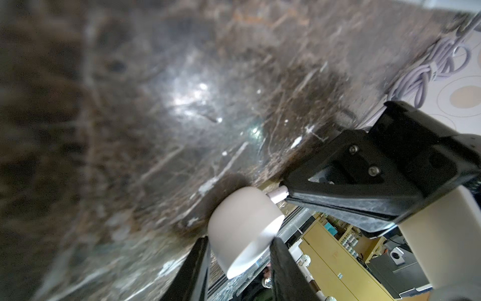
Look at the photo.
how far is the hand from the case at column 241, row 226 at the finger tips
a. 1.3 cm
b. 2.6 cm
b
